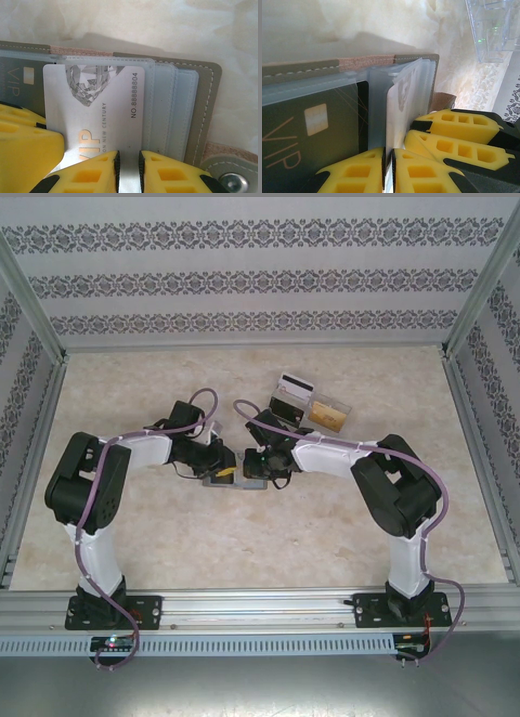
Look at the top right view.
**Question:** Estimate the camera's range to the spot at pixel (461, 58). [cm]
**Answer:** ~19.0 centimetres

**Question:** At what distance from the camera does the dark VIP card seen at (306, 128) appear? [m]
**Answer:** ~0.058 metres

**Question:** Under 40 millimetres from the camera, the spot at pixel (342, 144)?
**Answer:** no

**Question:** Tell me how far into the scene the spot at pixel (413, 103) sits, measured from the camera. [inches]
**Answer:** ~4.5 inches

